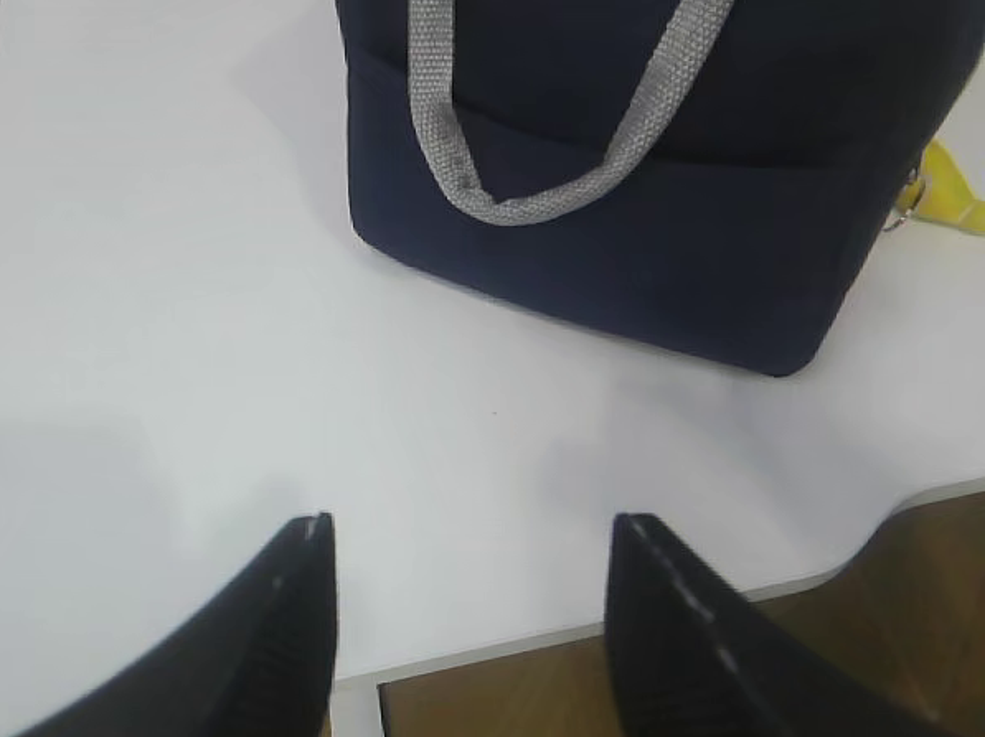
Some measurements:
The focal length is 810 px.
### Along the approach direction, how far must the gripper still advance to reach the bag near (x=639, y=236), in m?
0.192

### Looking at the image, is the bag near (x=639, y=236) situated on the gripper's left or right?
right

